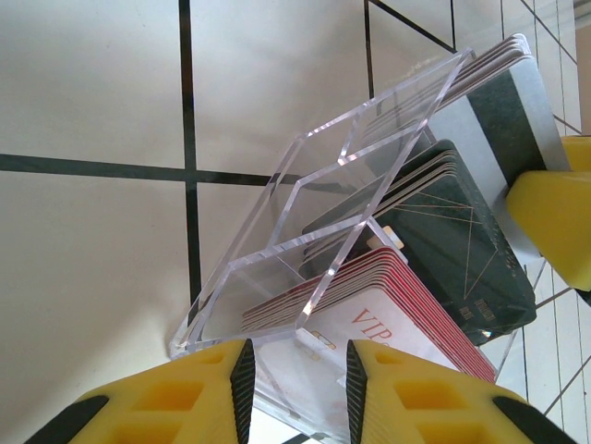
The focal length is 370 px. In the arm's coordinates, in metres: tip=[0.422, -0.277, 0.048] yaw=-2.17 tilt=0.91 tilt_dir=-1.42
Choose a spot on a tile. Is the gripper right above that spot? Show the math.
Tile: at (90, 73)
Going straight down, the gripper lands at: (230, 338)
Error right in the image ≈ -0.043 m
Error up in the image ≈ 0.076 m
Image right, in the arm's axes = (cos(yaw), sin(yaw)) = (cos(-2.17), sin(-2.17)) = (-0.564, -0.826)
Image up, in the arm's axes = (-sin(yaw), cos(yaw)) = (0.826, -0.564)
Move = error right · image right + error up · image up = -0.043 · (-0.564, -0.826) + 0.076 · (0.826, -0.564) = (0.087, -0.007) m
Target = tip + move = (0.422, -0.277) + (0.087, -0.007) = (0.509, -0.284) m
Distance to move = √(0.087² + (-0.007)²) = 0.087 m
Lined up (within 0.02 m)? 0.087 ≥ 0.02, so no
